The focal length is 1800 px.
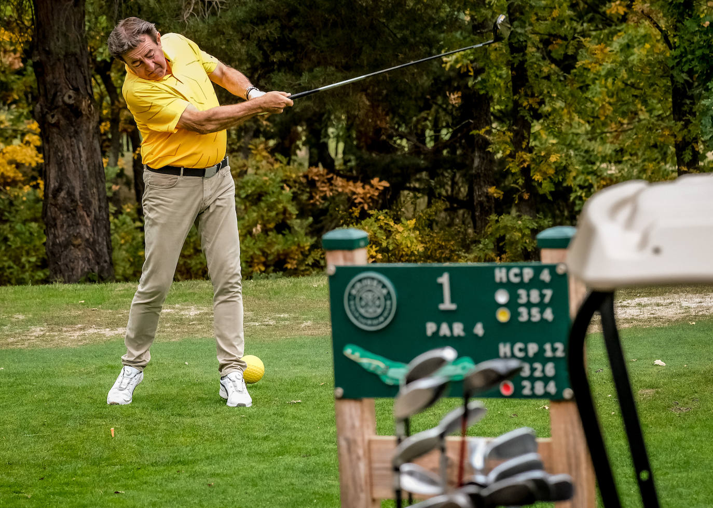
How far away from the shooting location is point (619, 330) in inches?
538

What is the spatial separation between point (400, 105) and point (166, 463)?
77.5ft

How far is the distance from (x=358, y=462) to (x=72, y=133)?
19.4 metres

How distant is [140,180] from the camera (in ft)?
128

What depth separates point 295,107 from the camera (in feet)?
86.3

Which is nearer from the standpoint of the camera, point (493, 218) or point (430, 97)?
point (493, 218)

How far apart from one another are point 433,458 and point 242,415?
4.20m

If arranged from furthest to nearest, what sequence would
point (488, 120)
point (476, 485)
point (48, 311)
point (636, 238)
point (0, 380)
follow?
point (488, 120) > point (48, 311) > point (0, 380) > point (476, 485) > point (636, 238)

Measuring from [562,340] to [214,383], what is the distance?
6.19 m

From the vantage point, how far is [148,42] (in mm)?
8773

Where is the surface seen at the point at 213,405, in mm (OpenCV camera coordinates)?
(-752, 795, 9422)

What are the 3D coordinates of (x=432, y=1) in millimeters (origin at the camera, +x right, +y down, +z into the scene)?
(1055, -3503, 24953)

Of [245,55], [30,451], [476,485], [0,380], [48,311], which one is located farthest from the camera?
[245,55]

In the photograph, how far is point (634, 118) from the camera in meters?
31.7

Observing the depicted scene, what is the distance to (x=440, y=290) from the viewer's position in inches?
189

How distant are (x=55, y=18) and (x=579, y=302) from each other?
1952cm

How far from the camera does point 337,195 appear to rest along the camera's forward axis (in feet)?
104

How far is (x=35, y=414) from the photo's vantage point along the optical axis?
30.7 feet

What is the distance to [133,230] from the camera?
31.6 m

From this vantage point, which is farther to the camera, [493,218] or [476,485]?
[493,218]

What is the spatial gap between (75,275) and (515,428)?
17.0m

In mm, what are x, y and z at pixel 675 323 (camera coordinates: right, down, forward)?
(2532, 550, 14281)

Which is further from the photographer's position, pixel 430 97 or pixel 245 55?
pixel 430 97
